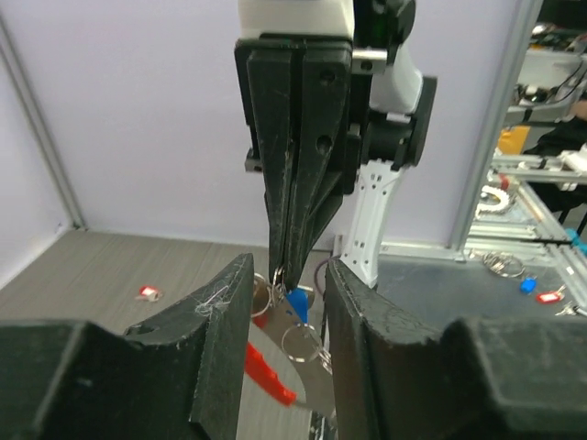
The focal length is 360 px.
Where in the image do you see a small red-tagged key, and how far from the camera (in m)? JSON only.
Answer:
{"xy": [147, 293], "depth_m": 0.756}

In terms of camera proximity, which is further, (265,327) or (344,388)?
(265,327)

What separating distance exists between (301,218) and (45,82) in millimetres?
882

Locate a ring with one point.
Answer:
(304,345)

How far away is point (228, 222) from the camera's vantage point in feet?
3.071

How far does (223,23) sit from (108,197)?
1.787ft

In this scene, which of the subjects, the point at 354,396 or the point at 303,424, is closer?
the point at 354,396

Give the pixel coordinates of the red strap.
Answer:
(268,368)

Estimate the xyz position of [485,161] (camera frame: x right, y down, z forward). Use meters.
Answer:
(0.398, -0.125, 0.740)

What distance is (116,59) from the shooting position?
2.443ft

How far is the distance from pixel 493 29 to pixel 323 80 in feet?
2.050

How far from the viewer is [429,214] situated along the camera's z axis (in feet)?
2.772

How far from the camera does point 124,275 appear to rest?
812 mm

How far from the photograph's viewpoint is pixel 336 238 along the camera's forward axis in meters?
0.900

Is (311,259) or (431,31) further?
(311,259)

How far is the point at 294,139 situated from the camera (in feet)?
0.633

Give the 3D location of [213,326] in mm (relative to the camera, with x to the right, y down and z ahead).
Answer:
(-18, 23, 78)

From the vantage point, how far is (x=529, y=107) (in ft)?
2.679

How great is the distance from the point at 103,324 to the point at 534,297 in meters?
0.872

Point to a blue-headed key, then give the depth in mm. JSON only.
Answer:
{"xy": [298, 302], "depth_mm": 198}

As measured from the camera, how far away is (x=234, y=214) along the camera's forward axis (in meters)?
0.921
